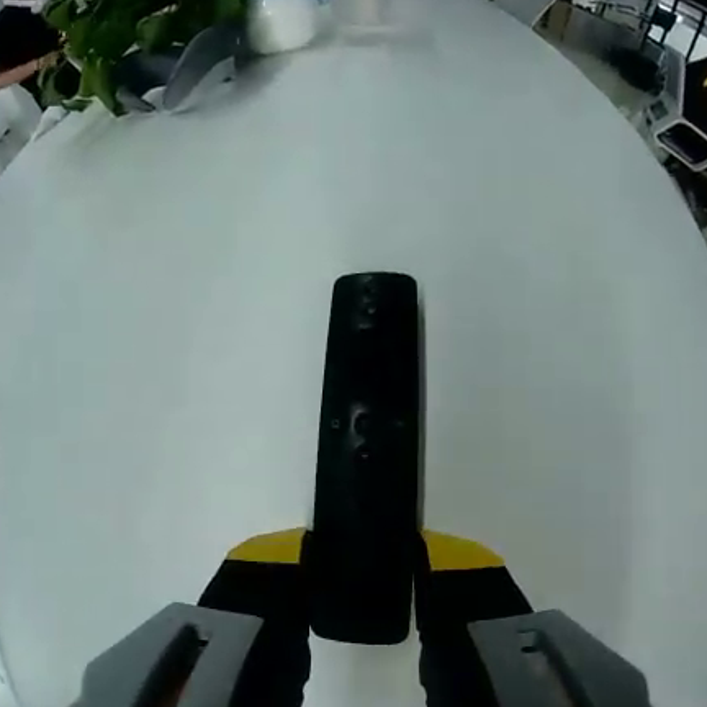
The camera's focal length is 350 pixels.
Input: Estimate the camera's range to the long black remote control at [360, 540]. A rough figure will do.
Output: 11 centimetres from the camera.
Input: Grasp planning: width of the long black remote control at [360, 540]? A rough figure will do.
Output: I'd say 4 centimetres.
